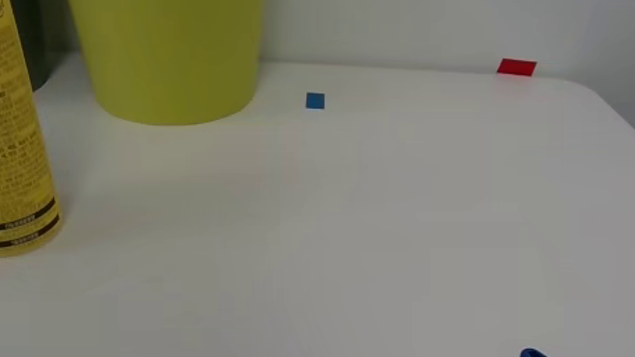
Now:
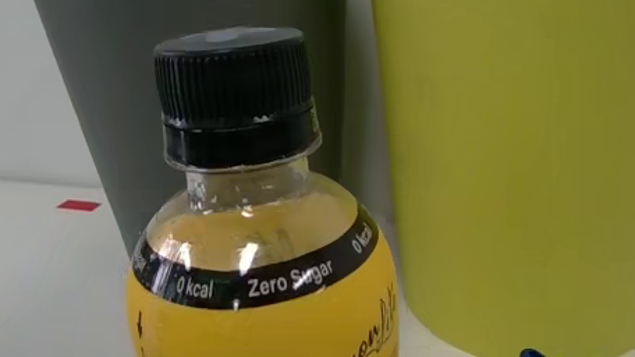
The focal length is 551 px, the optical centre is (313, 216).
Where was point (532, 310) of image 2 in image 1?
[162, 83]
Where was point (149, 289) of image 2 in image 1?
out of view
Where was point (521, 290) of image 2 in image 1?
[152, 70]
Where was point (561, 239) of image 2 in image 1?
[167, 33]
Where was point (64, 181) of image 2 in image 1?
out of view
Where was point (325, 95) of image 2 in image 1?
out of view
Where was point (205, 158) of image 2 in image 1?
moved
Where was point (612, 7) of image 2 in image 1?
out of view
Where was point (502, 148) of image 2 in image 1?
out of view
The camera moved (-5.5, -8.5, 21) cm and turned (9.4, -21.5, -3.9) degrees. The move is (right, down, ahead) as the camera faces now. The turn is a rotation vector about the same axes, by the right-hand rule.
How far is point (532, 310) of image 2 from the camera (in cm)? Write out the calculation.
In image 1: (162, 83)
Lens distortion: small
Corrected for the turn = (162, 83) rotated by (-9.4, 21.5, 3.9) degrees = (380, 177)
Shift in x = 380 - 532 = -152 px
Pixels from centre = 380 - 313 = 67 px
Depth = (focal length × move right - pixels from centre × move ahead) / shift = (551 × (-5.5) - 67 × 21) / (-152) = (-3030.5 - 1407) / (-152) = -4437.5 / (-152) = 29.2 cm
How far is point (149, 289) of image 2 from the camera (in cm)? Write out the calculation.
In image 1: out of view, so can't triangulate
Estimated depth ≈ 10.8 cm
